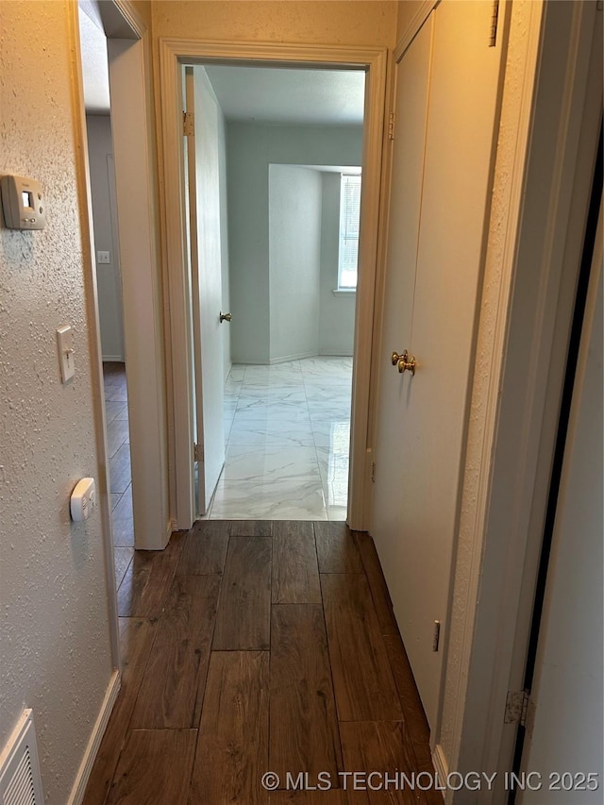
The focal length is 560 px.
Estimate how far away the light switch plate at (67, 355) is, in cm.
122.7
